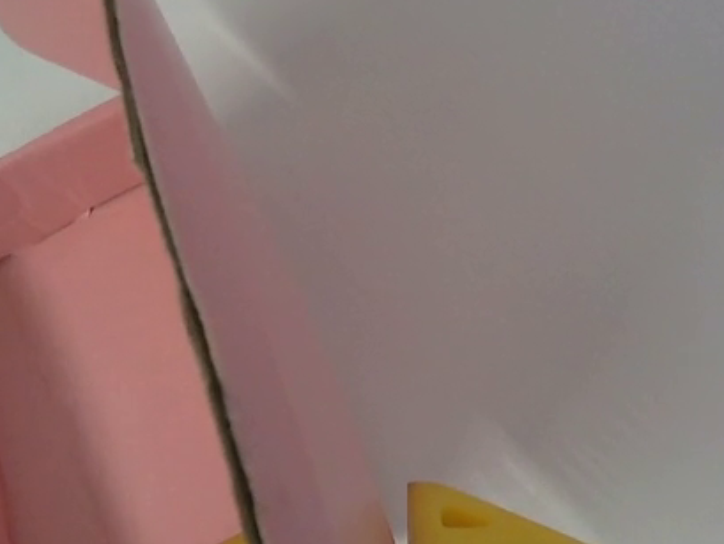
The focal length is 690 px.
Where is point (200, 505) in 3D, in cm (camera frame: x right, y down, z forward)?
(-5.0, 7.3, 22.0)

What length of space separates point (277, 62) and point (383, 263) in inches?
3.00

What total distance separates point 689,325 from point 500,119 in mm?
80

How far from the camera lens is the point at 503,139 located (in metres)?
0.20

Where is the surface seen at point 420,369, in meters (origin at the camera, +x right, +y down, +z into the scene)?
(0.018, 0.029, 0.210)

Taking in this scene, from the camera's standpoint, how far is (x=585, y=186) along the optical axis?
0.645ft

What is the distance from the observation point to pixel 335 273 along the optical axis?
220 millimetres

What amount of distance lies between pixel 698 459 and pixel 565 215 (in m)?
0.08

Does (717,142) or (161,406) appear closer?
(717,142)

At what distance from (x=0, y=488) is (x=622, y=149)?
0.23 metres

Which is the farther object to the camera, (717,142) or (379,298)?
(379,298)

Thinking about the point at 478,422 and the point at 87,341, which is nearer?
the point at 478,422

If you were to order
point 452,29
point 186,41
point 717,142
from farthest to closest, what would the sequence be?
1. point 186,41
2. point 452,29
3. point 717,142

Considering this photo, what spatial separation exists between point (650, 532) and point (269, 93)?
0.578 ft

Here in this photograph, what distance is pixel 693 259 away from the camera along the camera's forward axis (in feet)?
0.61

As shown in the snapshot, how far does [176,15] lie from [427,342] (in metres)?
0.14

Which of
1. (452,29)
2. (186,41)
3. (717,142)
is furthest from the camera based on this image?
(186,41)

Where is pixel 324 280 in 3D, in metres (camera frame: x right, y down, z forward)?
(-0.011, 0.003, 0.221)

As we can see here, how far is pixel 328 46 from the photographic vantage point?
224mm

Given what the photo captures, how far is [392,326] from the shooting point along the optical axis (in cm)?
21.3

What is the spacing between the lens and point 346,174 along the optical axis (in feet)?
0.72

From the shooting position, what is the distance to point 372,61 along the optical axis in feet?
0.72

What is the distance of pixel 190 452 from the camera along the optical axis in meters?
0.22
